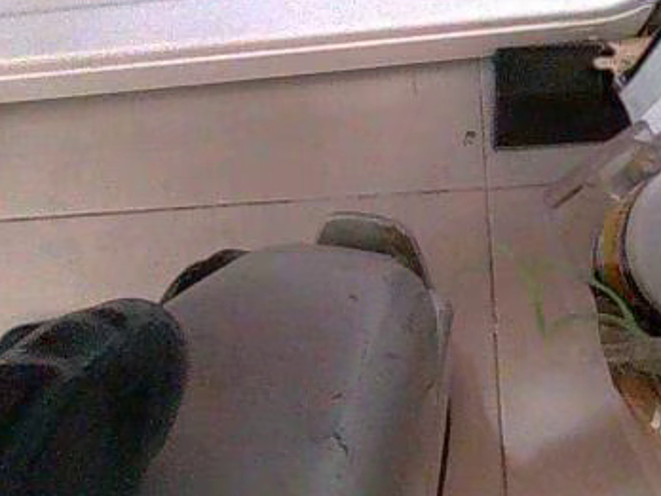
<question>Depth reading at the spot at pixel (x=361, y=356)? Tell me briefly.</question>
<answer>15.1 centimetres, roughly.</answer>
<question>Let me know the depth of the spot at pixel (x=424, y=196). Answer in a sentence.</question>
<answer>I'd estimate 57.2 centimetres.</answer>
<question>Find the depth of the spot at pixel (x=502, y=365). Tell me briefly.</question>
<answer>Somewhere near 54.9 centimetres.</answer>
<question>The spot at pixel (x=358, y=413) and the spot at pixel (x=202, y=120): which one is nearer to the camera? Answer in a sentence.</question>
<answer>That would be the spot at pixel (x=358, y=413).</answer>
<question>Can you tell how far the spot at pixel (x=392, y=166) is from the camera? Answer in a sentence.</question>
<answer>Its depth is about 57.8 centimetres.</answer>
<question>Could you tell me how far apart the spot at pixel (x=392, y=166) and the spot at pixel (x=358, y=413) really are? Tell me briefly.</question>
<answer>45.5 centimetres or so.</answer>
